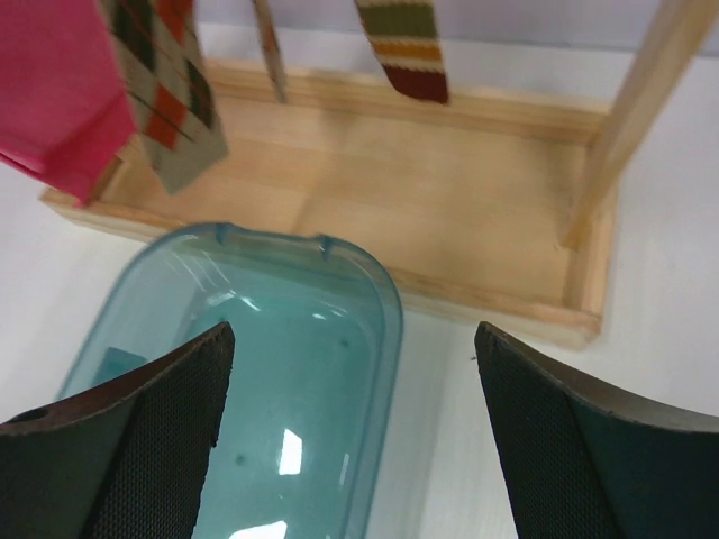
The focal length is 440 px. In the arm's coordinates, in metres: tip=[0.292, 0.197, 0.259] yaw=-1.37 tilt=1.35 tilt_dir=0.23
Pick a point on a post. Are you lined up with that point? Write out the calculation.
Post: pixel (682, 23)
Where the gripper would land if lowered vertically: (403, 430)
Gap right in the picture ≈ 0.158 m
Gap up in the picture ≈ 0.149 m
Picture right, in the arm's axes = (cos(yaw), sin(yaw)) = (cos(-1.37), sin(-1.37)) = (0.199, -0.980)
Picture up, in the arm's axes = (-sin(yaw), cos(yaw)) = (0.980, 0.199)
Move = gap right * picture right + gap up * picture up = 0.158 * (0.199, -0.980) + 0.149 * (0.980, 0.199) = (0.177, -0.125) m
Target = tip + move = (0.292, 0.197) + (0.177, -0.125) = (0.469, 0.072) m
Distance to move = sqrt(0.177^2 + (-0.125)^2) = 0.217 m
Lined up (within 0.02 m)? 0.217 >= 0.02, so no
